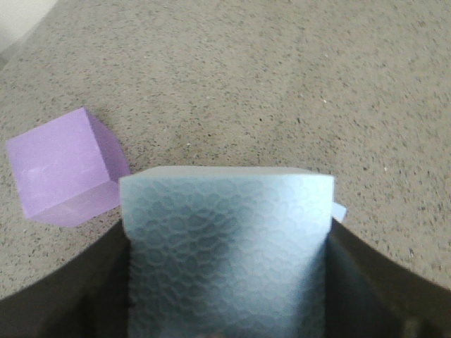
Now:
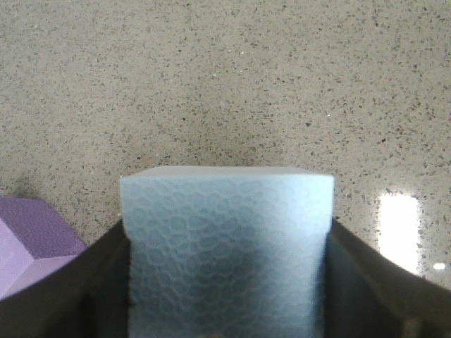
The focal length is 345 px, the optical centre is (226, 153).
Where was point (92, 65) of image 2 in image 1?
[200, 42]
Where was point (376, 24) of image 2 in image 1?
out of view
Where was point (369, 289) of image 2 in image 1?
on the gripper
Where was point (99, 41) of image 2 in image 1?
[213, 24]
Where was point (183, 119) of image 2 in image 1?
[260, 119]
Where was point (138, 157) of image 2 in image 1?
[209, 134]
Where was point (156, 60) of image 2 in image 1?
[256, 61]
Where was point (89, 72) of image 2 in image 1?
[195, 46]
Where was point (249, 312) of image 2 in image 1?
moved
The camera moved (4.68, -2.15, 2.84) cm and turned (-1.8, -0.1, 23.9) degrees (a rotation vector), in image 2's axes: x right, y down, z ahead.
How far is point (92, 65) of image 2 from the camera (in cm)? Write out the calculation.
In image 1: (200, 42)
Lens distortion: small
Corrected for the turn = (200, 42) rotated by (1.8, 0.1, -23.9) degrees = (155, 50)
Disparity in x = 155 - 92 = 63 px
Pixels from centre = 155 - 226 = -71 px
Depth = (focal length · move right - pixels from centre · move ahead) / disparity = (345 · 4.68 - (-71) · 2.84) / 63 = (1614.6 - (-201.64)) / 63 = 1816.24 / 63 = 28.8 cm
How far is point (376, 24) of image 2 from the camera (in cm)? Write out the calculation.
In image 1: out of view, so can't triangulate
Depth by eye ≈ 25.5 cm
